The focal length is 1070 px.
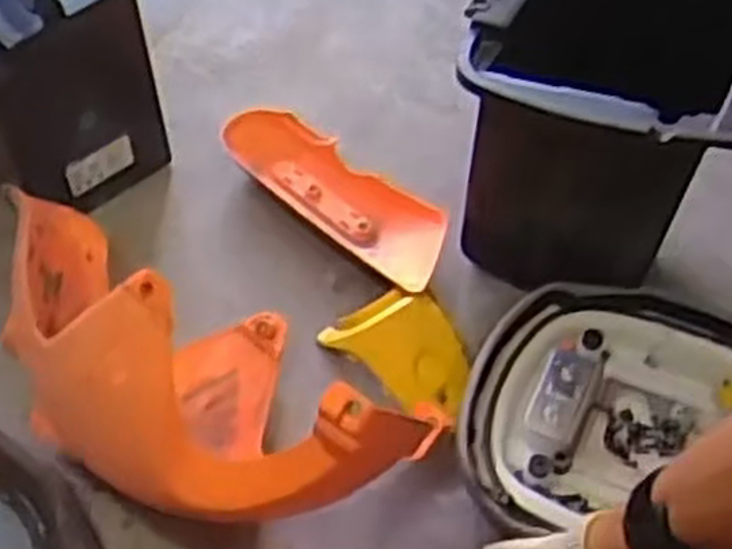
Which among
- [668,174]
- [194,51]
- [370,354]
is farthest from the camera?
[194,51]

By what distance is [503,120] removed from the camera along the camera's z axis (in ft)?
2.963

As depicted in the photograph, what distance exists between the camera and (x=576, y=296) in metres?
1.031

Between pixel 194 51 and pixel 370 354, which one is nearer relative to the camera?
pixel 370 354

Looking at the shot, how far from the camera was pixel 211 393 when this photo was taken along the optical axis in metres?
1.051

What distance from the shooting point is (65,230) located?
1083 mm

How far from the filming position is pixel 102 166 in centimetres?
117.2

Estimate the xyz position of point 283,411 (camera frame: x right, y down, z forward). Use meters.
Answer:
(-0.082, 0.134, 1.056)

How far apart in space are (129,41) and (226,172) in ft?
0.677

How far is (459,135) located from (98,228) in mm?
415

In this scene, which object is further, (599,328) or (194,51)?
(194,51)

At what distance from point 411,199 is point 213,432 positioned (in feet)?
1.112

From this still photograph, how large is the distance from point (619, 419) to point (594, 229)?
6.84 inches

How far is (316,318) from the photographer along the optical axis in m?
1.096

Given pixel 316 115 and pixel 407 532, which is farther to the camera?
pixel 316 115

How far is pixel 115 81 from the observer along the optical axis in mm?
1129

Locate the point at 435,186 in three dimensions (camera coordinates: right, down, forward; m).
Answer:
(0.076, -0.097, 1.176)

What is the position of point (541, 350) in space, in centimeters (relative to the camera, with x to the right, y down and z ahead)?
(16.5, 7.1, 101.4)

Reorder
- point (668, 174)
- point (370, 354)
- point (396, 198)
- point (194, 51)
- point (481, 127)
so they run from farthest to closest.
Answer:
1. point (194, 51)
2. point (396, 198)
3. point (370, 354)
4. point (481, 127)
5. point (668, 174)

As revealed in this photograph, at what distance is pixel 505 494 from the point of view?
0.926 metres

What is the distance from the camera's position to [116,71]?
3.670ft

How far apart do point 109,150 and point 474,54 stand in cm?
45.6

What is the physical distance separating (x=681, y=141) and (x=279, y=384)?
46.1 cm
